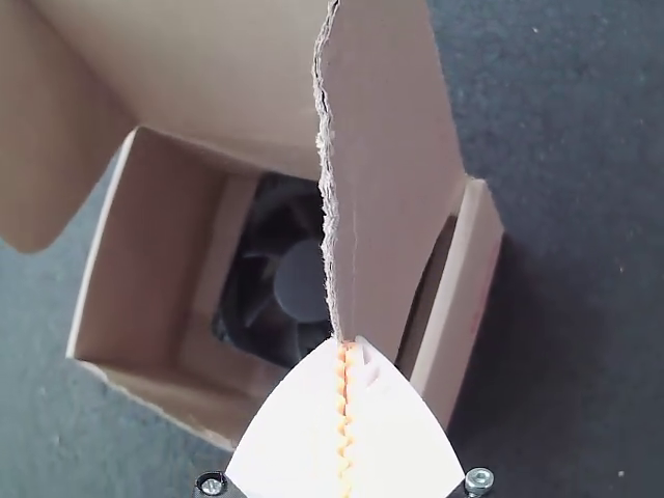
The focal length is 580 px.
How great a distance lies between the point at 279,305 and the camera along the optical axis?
282mm

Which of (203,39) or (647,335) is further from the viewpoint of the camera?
(647,335)

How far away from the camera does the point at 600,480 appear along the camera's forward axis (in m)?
0.234

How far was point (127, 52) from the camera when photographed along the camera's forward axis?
0.648 ft

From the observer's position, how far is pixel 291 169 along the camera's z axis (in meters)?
0.276

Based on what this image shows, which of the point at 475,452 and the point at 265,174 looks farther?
the point at 265,174

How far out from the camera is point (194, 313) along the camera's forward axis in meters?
0.330

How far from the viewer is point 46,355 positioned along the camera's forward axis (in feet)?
1.260

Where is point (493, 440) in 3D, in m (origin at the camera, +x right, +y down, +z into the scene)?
(0.075, 0.088, 0.260)

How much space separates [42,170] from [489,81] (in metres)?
0.235

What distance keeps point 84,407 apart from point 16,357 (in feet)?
0.328

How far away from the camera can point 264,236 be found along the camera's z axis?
291mm

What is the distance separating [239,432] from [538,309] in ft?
0.499

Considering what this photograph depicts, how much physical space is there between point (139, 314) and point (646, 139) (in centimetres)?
29.0

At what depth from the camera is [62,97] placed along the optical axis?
0.213m

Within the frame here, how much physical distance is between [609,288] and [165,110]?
0.226 meters

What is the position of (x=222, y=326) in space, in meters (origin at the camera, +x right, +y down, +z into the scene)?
(-0.059, 0.033, 0.283)

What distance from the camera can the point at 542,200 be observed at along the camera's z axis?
0.272 meters

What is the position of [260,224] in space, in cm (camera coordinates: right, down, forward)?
(-4.1, -1.9, 29.3)

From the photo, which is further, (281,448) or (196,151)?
(196,151)

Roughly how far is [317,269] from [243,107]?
0.306ft

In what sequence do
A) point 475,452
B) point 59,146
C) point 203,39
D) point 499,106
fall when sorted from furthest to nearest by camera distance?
point 499,106, point 475,452, point 59,146, point 203,39

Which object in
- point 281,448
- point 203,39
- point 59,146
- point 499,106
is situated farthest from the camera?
point 499,106
